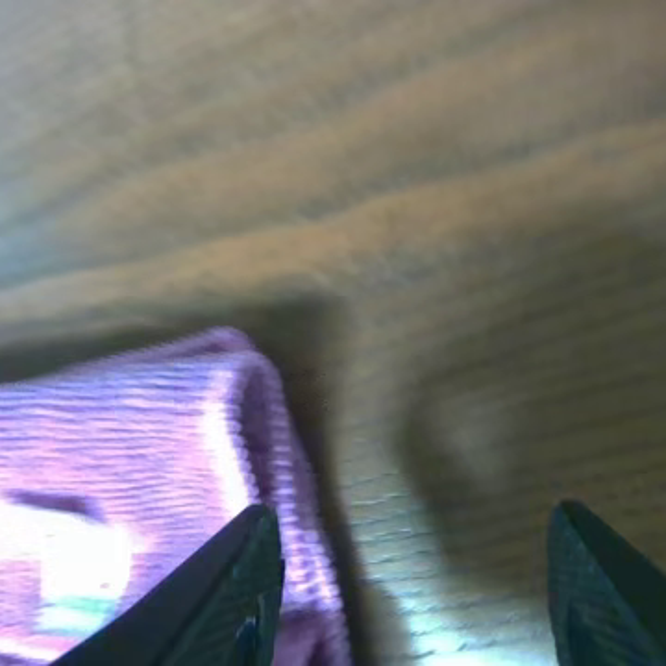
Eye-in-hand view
Question: How far do I need to slide sideways to line up with the cloth at pixel 23,498 in meters?
Answer: Probably 0.084 meters left.

Question: Quick one: depth of the cloth at pixel 23,498 in meters?
Answer: I'd estimate 0.131 meters.

